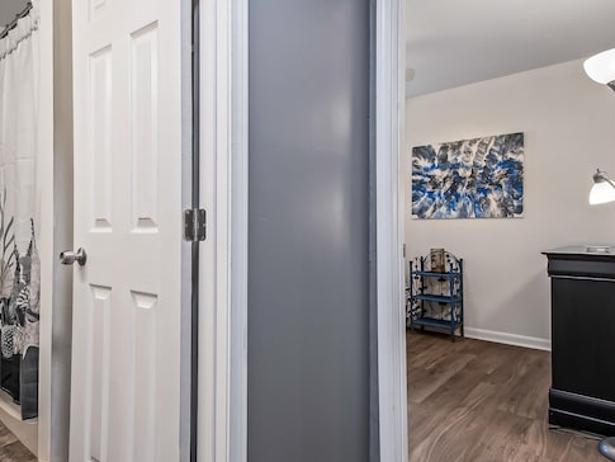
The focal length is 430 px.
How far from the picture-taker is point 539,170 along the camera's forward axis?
3966 millimetres

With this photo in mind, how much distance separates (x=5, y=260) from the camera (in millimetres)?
2041

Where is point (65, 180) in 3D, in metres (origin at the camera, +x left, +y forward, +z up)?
(0.98, 1.69, 0.20)

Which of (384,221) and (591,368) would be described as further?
(591,368)

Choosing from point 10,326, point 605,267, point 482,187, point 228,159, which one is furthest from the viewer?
point 482,187

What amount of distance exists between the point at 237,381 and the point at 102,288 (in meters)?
0.59

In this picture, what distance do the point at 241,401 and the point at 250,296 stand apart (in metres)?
0.27

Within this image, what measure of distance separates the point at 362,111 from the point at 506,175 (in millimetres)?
2920

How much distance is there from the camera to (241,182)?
1.14 metres

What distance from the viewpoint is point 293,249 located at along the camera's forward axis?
4.46ft

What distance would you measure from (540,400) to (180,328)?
249 cm

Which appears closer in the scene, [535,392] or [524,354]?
[535,392]

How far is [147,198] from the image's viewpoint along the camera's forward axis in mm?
1235

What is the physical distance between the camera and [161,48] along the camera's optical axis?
1.18 m

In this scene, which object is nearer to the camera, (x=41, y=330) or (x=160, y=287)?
(x=160, y=287)

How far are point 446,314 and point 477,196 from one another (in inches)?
47.4

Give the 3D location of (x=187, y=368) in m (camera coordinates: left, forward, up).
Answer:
(0.32, 1.15, -0.36)

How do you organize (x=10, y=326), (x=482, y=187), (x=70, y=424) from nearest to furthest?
(x=70, y=424), (x=10, y=326), (x=482, y=187)

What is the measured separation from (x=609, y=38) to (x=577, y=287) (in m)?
2.17

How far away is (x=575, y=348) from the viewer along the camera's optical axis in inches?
93.1

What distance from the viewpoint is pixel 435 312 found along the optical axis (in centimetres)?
450

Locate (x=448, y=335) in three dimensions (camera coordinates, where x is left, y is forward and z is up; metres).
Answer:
(-1.36, 4.34, -1.01)

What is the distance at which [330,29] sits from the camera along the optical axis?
4.92 feet
